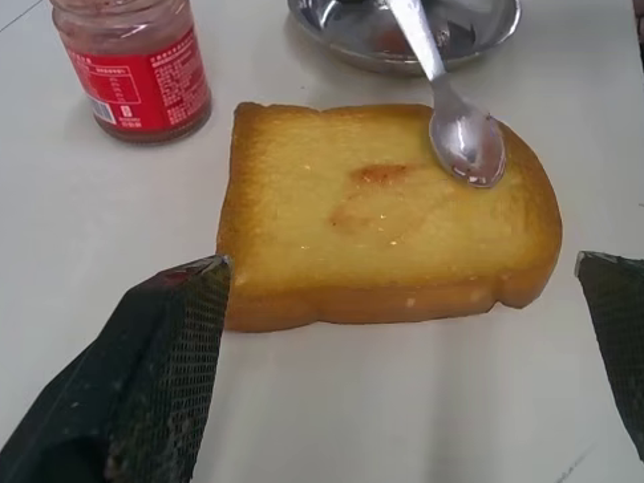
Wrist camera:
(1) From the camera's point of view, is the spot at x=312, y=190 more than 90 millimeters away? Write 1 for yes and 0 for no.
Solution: 1
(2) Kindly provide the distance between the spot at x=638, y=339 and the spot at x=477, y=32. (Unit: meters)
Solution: 0.268 meters
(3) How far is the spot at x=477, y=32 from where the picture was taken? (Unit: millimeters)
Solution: 303 millimeters
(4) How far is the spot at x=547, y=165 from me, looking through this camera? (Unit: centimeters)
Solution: 24.4 centimeters
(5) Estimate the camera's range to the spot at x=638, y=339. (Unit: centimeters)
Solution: 7.9 centimeters
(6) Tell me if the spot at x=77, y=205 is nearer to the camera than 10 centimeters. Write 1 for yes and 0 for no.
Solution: 0
